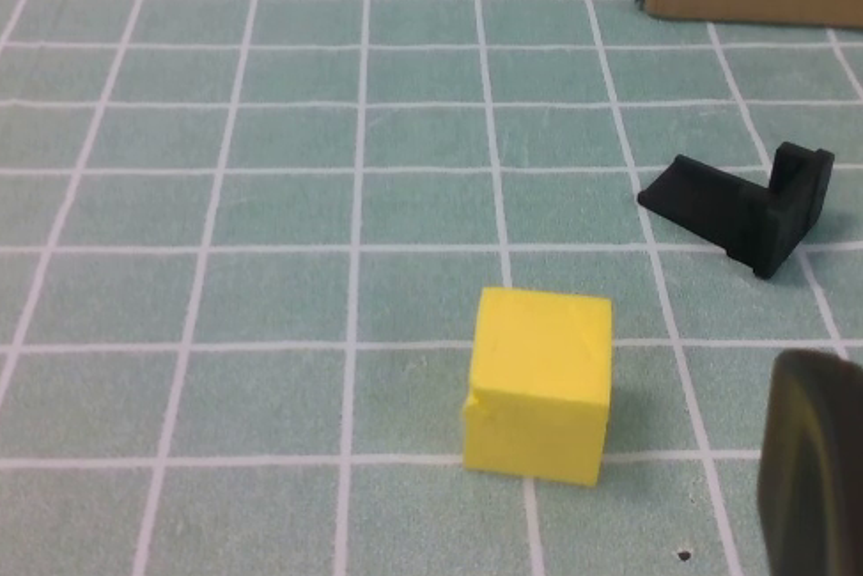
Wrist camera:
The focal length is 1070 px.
Prompt: Tell me the distance from the viewpoint to the yellow block. Measure in cm. Just the number.
Response: 26.0

Prompt: From this photo, how wide is the yellow block in cm? Just the number.
Response: 3.4

Prompt: Can you estimate how long the yellow block is in cm? Just the number.
Response: 4.8

